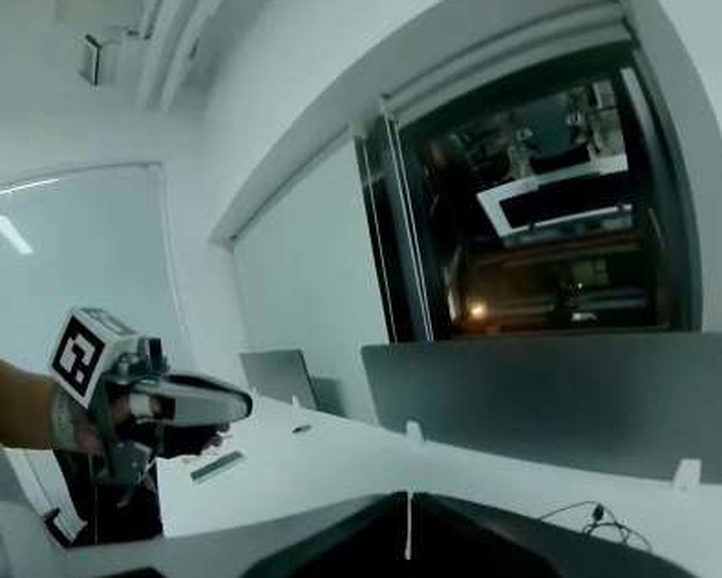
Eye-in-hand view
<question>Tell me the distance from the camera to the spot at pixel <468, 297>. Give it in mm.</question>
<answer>843</answer>
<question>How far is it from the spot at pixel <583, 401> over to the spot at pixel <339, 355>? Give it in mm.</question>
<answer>905</answer>
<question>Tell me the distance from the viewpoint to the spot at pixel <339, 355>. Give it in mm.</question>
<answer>1097</answer>
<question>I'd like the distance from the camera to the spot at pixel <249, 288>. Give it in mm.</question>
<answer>1709</answer>
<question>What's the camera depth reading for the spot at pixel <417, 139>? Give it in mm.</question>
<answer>860</answer>
